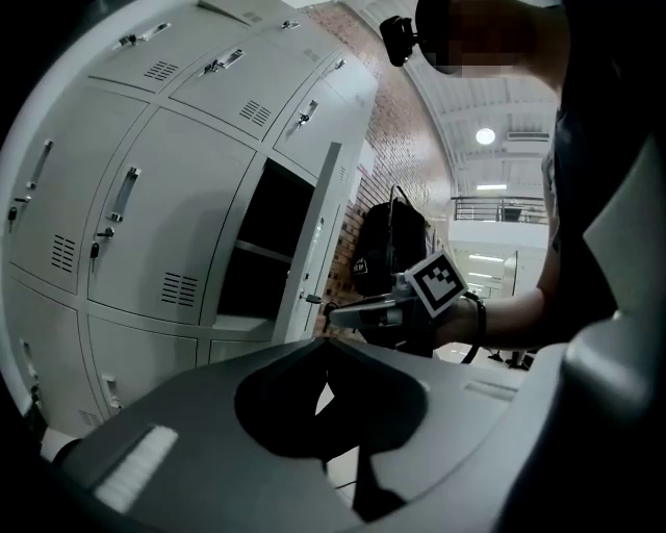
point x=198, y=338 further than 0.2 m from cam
yes

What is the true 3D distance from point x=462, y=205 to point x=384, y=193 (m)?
4.046

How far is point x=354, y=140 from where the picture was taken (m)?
0.512

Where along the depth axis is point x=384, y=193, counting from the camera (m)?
1.442

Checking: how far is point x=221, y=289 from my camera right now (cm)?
29.7

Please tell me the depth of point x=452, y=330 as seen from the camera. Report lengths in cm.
18.6

